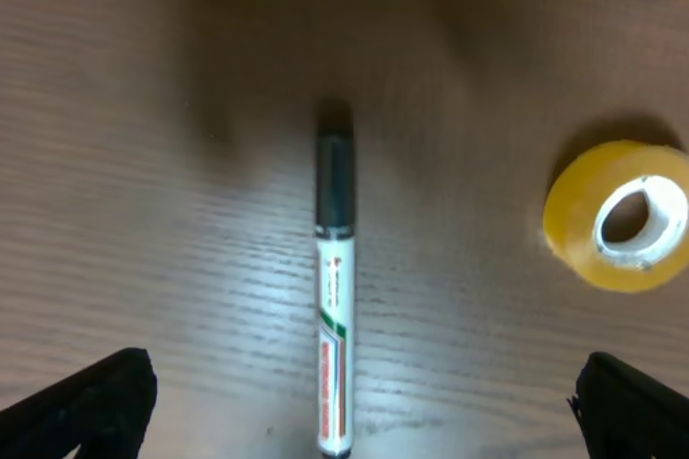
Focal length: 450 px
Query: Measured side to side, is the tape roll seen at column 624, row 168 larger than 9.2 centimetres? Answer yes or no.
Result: no
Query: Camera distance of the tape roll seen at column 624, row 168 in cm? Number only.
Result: 15.5
